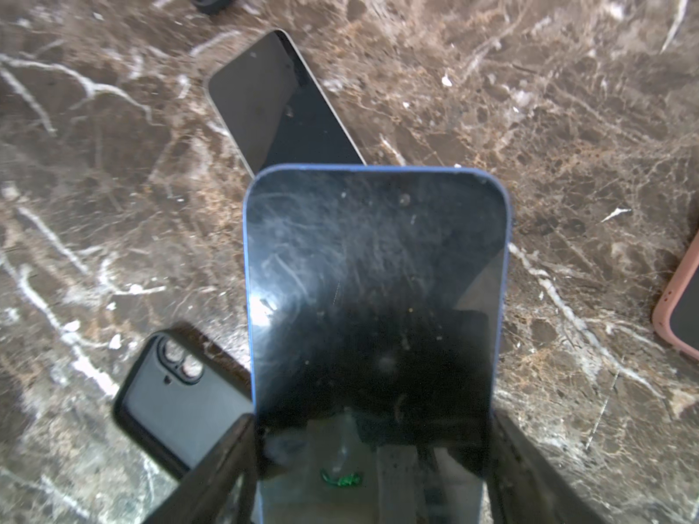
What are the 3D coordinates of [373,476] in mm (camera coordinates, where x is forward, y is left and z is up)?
(86, -8, -59)

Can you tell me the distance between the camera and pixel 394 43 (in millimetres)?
205

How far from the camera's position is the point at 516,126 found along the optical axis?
186 millimetres

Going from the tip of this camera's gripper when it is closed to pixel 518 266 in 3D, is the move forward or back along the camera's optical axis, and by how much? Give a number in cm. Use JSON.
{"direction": "forward", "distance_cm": 8.6}

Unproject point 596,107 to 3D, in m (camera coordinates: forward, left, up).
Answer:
(0.177, -0.160, 0.094)

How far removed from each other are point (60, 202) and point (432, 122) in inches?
11.47

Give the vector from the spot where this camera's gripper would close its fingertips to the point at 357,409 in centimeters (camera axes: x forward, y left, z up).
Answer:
(-1.0, 0.4, 1.0)

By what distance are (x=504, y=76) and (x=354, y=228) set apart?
0.188m

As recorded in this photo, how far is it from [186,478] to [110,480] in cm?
22.8

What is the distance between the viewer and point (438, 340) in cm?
7.8

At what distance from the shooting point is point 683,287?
0.502 feet

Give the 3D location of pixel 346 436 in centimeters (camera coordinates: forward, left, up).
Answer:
(8.6, 0.1, -4.7)

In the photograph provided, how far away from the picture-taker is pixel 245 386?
0.210 m

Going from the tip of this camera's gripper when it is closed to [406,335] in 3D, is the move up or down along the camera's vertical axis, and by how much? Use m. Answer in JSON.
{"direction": "up", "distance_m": 0.031}

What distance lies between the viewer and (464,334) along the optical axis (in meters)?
0.077

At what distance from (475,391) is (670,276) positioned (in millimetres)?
182

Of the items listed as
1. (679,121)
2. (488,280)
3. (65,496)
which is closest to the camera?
(488,280)

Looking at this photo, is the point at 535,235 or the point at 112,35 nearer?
the point at 535,235

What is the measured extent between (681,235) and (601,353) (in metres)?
0.084

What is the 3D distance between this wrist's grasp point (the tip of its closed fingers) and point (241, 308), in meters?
0.146

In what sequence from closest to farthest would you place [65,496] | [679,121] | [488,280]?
[488,280] < [679,121] < [65,496]

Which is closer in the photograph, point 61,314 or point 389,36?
point 389,36

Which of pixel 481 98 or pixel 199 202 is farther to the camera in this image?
pixel 199 202

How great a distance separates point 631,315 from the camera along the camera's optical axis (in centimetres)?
16.6

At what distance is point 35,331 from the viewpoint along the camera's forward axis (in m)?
0.245

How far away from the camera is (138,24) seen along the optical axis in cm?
24.6

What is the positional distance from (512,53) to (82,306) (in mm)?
355
